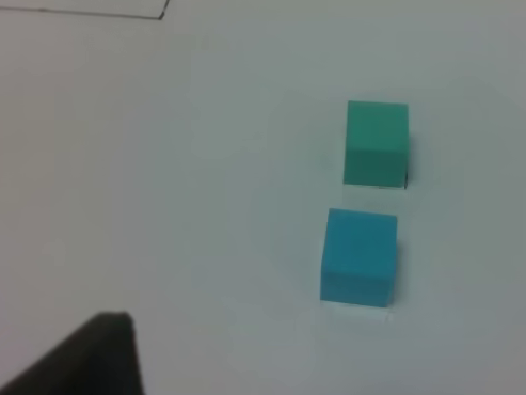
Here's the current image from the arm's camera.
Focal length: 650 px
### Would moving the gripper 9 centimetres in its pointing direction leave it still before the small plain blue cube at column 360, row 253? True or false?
True.

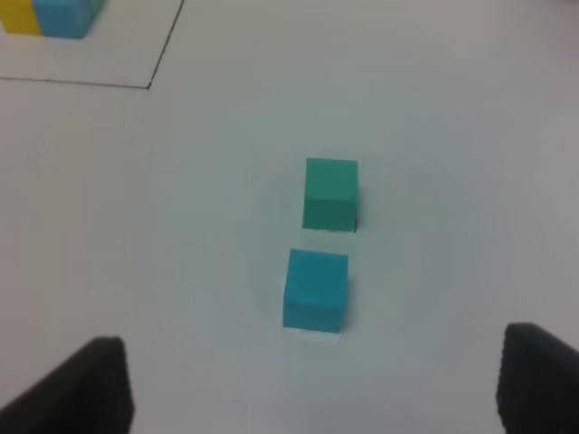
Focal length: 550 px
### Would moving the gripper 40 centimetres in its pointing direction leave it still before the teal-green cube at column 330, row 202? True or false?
False.

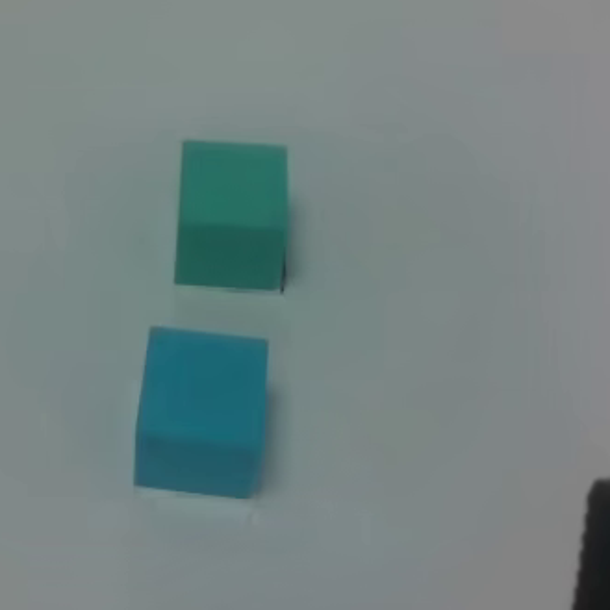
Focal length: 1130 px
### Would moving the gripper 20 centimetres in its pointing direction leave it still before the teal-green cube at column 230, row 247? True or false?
True.

